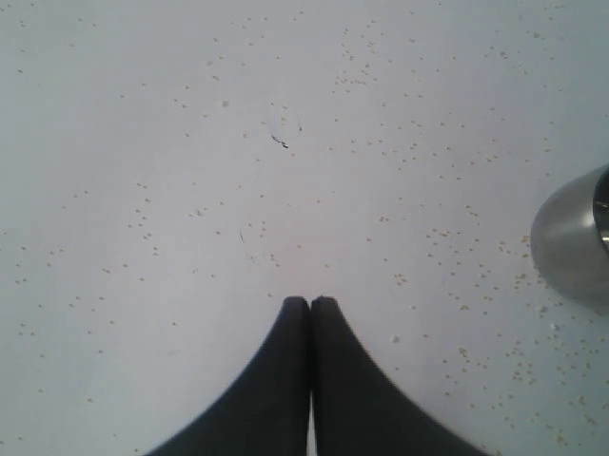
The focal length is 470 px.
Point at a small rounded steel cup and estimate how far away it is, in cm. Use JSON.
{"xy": [573, 238], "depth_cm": 23.2}
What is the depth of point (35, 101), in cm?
33.2
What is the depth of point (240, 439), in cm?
6.2
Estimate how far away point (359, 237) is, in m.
0.299
